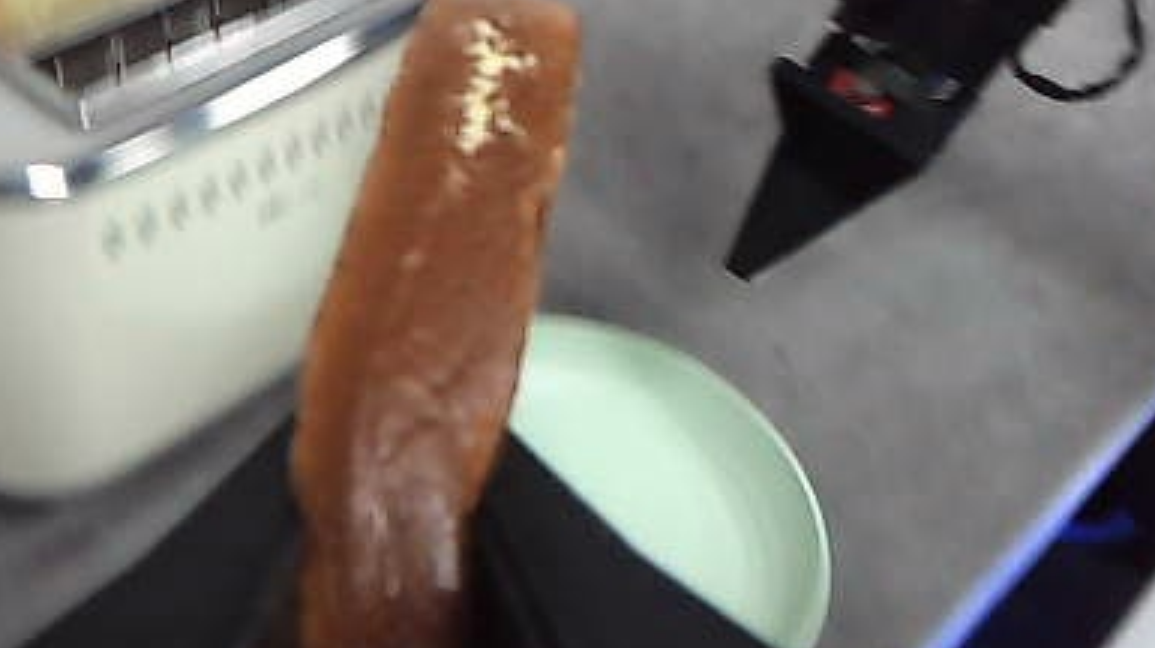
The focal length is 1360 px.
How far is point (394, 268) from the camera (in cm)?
10.5
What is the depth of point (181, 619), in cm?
8.7
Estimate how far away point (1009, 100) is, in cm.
82.3
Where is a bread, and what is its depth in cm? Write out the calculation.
Pixel: (424, 400)
Endpoints: (297, 418), (499, 448)
Apparent size = √((499 − 297)² + (448 − 418)²) = 204 px
Actual size ≈ 1.6 cm
Depth = focal length × actual size ÷ apparent size = 1360 × 1.6 ÷ 204 = 10.7 cm
